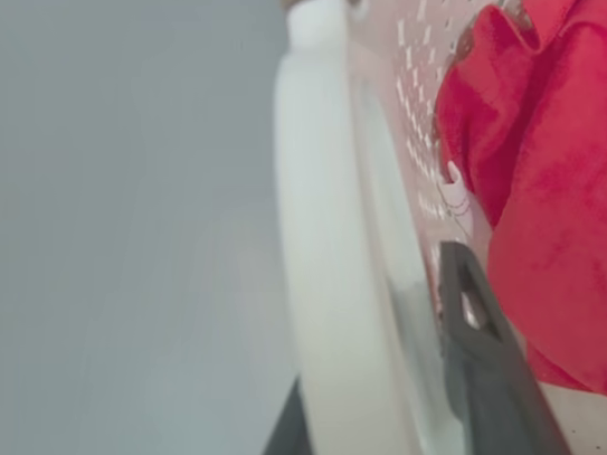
Question: What depth does the camera see the spot at pixel (151, 82) at?
Answer: about 388 millimeters

Question: Which one is closer up, the spot at pixel (103, 70) or the spot at pixel (571, 186)?
Answer: the spot at pixel (571, 186)

Question: I want the one farther from the camera, the spot at pixel (78, 401) or the spot at pixel (83, 38).
Answer: the spot at pixel (83, 38)

Question: Estimate depth: the spot at pixel (235, 30).
Answer: about 367 millimeters

Question: please estimate depth for the spot at pixel (5, 391)
Answer: about 376 millimeters

Question: Distance from the spot at pixel (83, 38) to the spot at pixel (78, 401)?
Answer: about 237 millimeters

